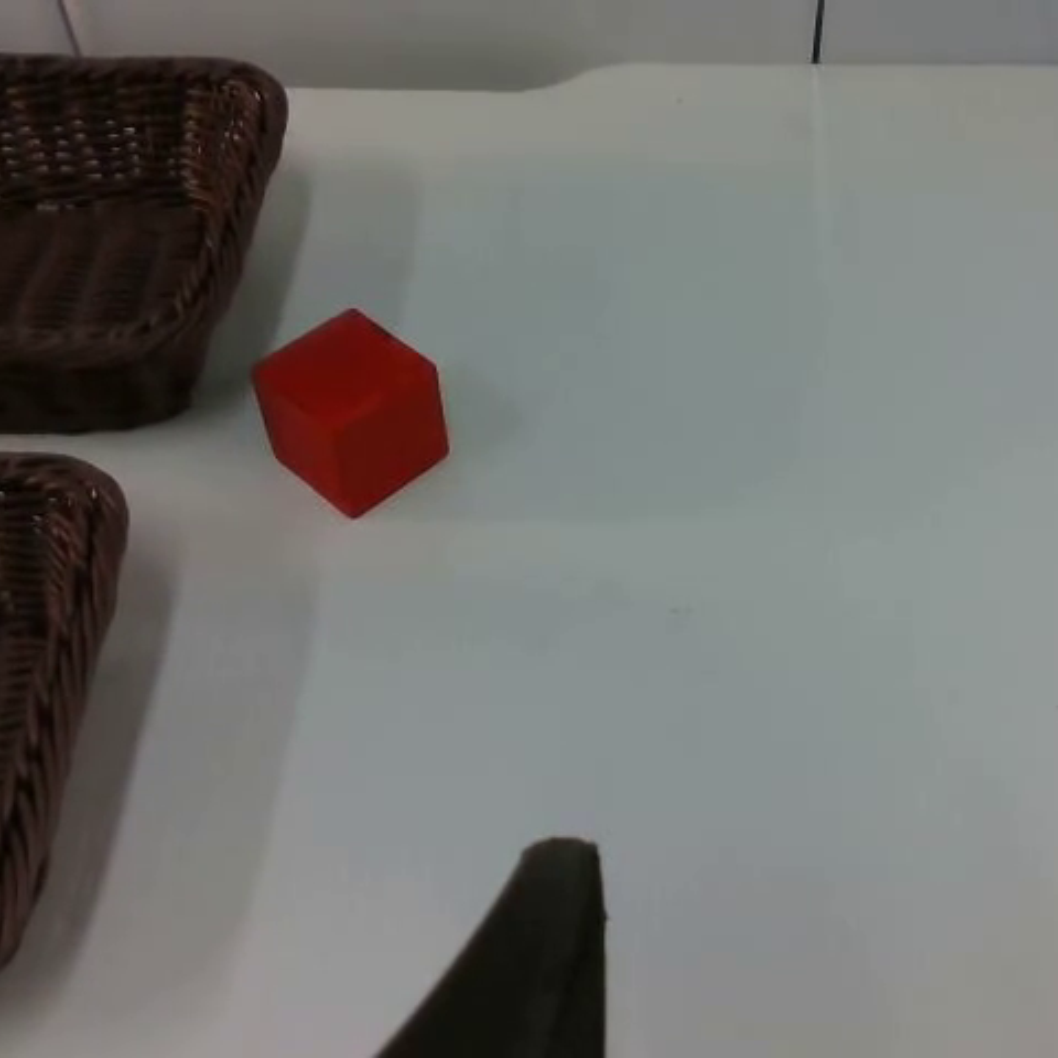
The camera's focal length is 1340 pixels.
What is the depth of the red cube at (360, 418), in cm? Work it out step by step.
Physical size: about 6.7 cm
Edges: (303, 335), (405, 484)
Apparent size = sqrt((405 - 303)^2 + (484 - 335)^2) = 181 px
Distance = focal length * physical size / apparent size = 1340 * 6.7 / 181 = 49.6 cm
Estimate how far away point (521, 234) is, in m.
0.629
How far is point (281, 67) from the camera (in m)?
0.729
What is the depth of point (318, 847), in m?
0.426
